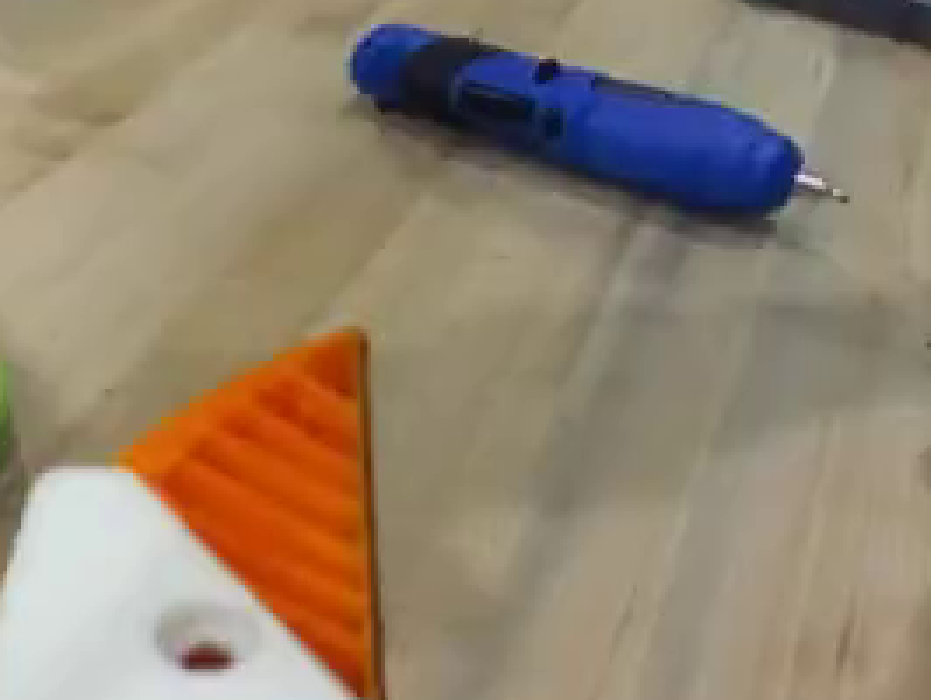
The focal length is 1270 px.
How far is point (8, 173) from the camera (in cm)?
52.0
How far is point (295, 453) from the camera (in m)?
0.165
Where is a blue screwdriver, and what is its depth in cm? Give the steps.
Location: (670, 145)
Edge pixels: (355, 56), (843, 195)
Size in pixels = √((843 - 355)² + (195 - 56)²) = 507 px
Actual size ≈ 22.8 cm
Depth = focal length · actual size / size in pixels = 1270 · 22.8 / 507 = 57.1 cm
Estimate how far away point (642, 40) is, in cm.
71.0
